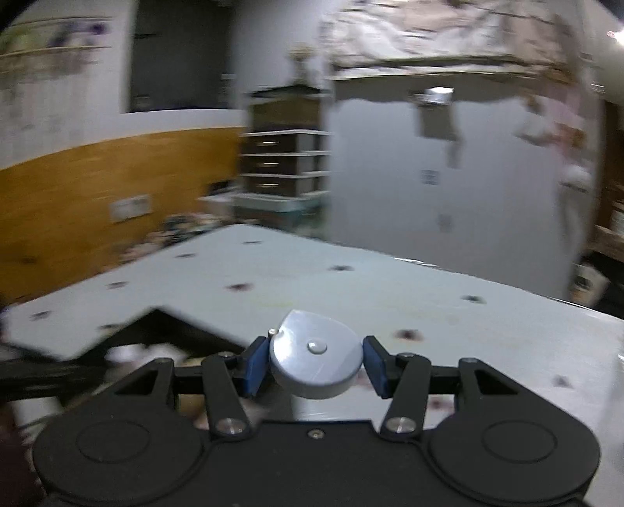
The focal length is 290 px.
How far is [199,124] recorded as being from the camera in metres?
1.186

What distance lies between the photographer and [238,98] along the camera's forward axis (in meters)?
1.334

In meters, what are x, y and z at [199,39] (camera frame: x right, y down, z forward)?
(-0.622, -1.198, 1.054)

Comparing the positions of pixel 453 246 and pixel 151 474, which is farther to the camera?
pixel 453 246

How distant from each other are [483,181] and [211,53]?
1.463 m

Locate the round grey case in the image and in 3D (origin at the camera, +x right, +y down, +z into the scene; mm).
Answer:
[315, 364], at (-1, 37, 111)

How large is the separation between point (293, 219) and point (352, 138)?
1.399 ft

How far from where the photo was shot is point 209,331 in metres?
0.263

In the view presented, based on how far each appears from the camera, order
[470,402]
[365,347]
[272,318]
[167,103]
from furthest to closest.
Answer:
[167,103] → [272,318] → [365,347] → [470,402]

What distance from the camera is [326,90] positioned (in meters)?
1.093

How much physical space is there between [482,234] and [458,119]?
436mm

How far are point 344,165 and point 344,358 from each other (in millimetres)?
1188

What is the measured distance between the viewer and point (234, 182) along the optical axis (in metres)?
1.430

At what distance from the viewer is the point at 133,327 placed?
0.267 m

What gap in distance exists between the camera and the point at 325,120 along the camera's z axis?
3.767 ft

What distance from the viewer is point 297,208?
3.725ft

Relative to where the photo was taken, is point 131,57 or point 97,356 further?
point 131,57

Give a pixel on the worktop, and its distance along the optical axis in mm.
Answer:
(448, 307), 423 mm

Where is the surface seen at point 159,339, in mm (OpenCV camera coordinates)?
(-189, 82, 301)
